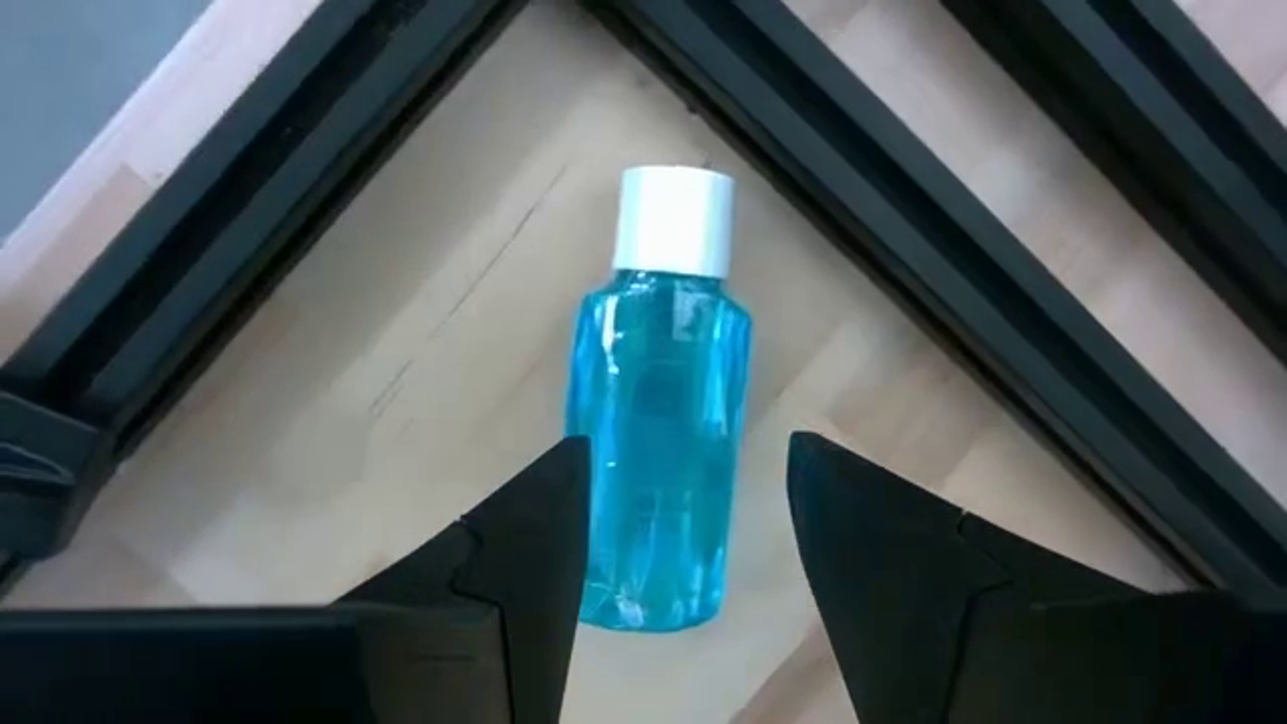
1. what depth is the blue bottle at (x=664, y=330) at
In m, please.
0.123 m
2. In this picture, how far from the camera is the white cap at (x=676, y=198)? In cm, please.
12.3 cm
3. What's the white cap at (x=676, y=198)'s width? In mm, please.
21 mm
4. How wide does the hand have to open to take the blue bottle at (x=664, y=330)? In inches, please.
1.3 in
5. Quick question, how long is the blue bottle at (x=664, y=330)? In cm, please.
8.8 cm
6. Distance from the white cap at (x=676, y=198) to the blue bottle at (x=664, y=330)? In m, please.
0.025 m
